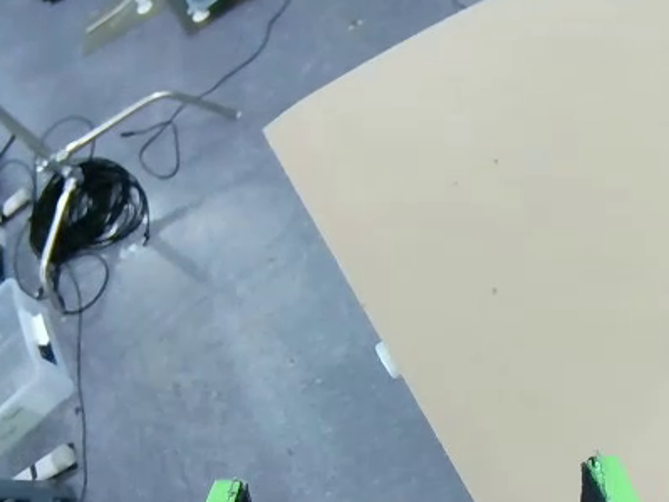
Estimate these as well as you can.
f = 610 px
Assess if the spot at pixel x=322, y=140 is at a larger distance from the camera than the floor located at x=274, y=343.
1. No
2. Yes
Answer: 1.
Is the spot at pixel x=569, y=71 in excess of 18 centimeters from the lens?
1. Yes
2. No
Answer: 1.
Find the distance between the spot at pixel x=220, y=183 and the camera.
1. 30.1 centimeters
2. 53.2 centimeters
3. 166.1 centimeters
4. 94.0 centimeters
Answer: 3.
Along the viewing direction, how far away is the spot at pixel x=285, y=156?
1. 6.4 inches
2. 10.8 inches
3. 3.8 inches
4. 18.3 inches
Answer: 4.
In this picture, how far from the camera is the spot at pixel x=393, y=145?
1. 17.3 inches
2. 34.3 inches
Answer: 1.
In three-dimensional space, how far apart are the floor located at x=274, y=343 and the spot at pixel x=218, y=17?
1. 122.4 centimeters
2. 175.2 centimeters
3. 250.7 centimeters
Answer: 1.
